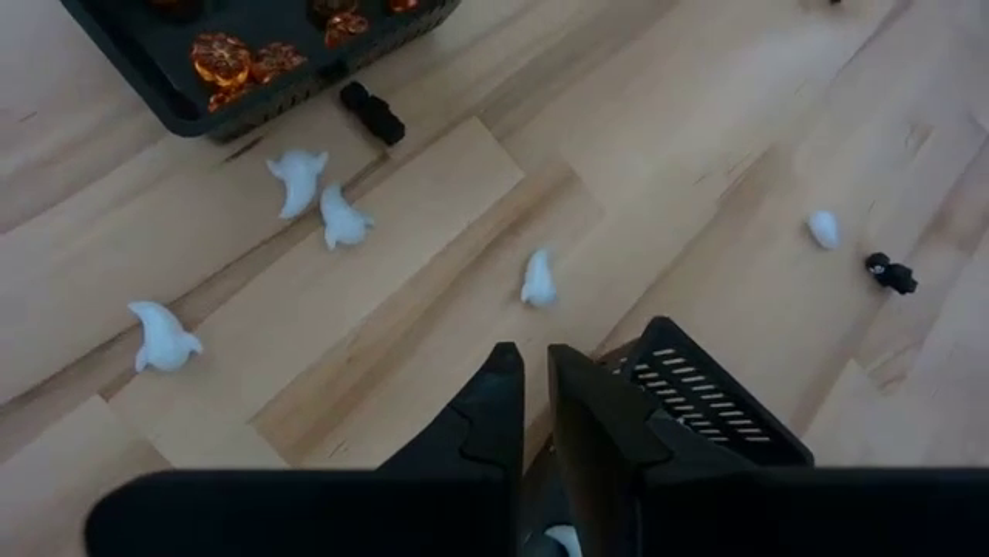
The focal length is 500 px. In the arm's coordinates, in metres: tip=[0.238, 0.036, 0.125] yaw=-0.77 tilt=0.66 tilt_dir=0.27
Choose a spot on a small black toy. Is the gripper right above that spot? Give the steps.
Small black toy: pixel (362, 102)
Where the gripper would land: (415, 379)
Gap right in the picture ≈ -0.032 m
Gap up in the picture ≈ 0.126 m
Picture right, in the arm's axes = (cos(yaw), sin(yaw)) = (cos(-0.77), sin(-0.77)) = (0.718, -0.696)
Picture up, in the arm's axes = (-sin(yaw), cos(yaw)) = (0.696, 0.718)
Move = gap right · picture right + gap up · picture up = -0.032 · (0.718, -0.696) + 0.126 · (0.696, 0.718) = (0.065, 0.113) m
New position = tip + move = (0.238, 0.036) + (0.065, 0.113) = (0.303, 0.149) m
Distance to move = √(0.065² + 0.113²) = 0.130 m
Lined up (within 0.02 m)? 0.130 ≥ 0.02, so no
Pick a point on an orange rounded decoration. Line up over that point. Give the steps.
Orange rounded decoration: pixel (221, 54)
Where the gripper would land: (415, 379)
Gap right in the picture ≈ -0.093 m
Gap up in the picture ≈ 0.137 m
Picture right, in the arm's axes = (cos(yaw), sin(yaw)) = (cos(-0.77), sin(-0.77)) = (0.718, -0.696)
Picture up, in the arm's axes = (-sin(yaw), cos(yaw)) = (0.696, 0.718)
Move = gap right · picture right + gap up · picture up = -0.093 · (0.718, -0.696) + 0.137 · (0.696, 0.718) = (0.029, 0.163) m
New position = tip + move = (0.238, 0.036) + (0.029, 0.163) = (0.267, 0.199) m
Distance to move = √(0.029² + 0.163²) = 0.166 m
Lined up to begin with (within 0.02 m)? 0.166 ≥ 0.02, so no
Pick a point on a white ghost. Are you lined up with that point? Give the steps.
White ghost: pixel (170, 342)
Where the gripper would land: (415, 379)
Gap right in the picture ≈ -0.098 m
Gap up in the picture ≈ 0.014 m
Picture right, in the arm's axes = (cos(yaw), sin(yaw)) = (cos(-0.77), sin(-0.77)) = (0.718, -0.696)
Picture up, in the arm's axes = (-sin(yaw), cos(yaw)) = (0.696, 0.718)
Move = gap right · picture right + gap up · picture up = -0.098 · (0.718, -0.696) + 0.014 · (0.696, 0.718) = (-0.061, 0.078) m
New position = tip + move = (0.238, 0.036) + (-0.061, 0.078) = (0.177, 0.114) m
Distance to move = √((-0.061)² + 0.078²) = 0.099 m
Lined up (within 0.02 m)? 0.099 ≥ 0.02, so no
